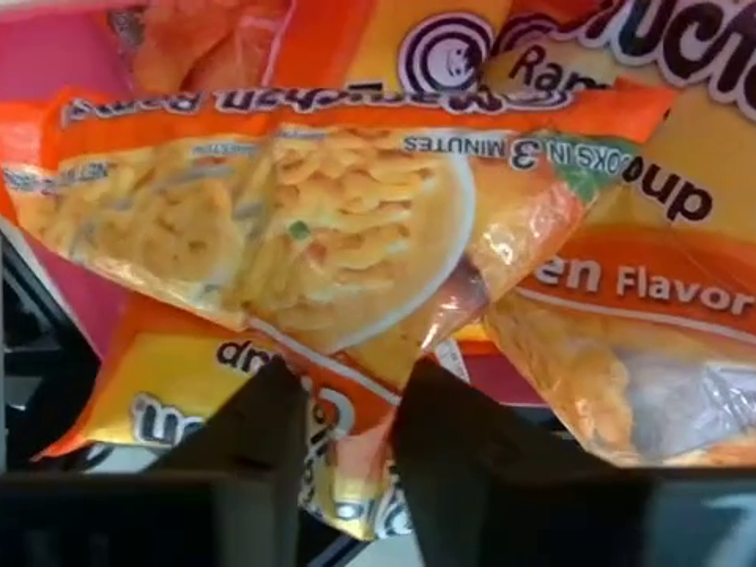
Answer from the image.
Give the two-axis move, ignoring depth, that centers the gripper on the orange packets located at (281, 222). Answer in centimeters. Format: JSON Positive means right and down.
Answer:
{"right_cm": -1.5, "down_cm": -3.5}
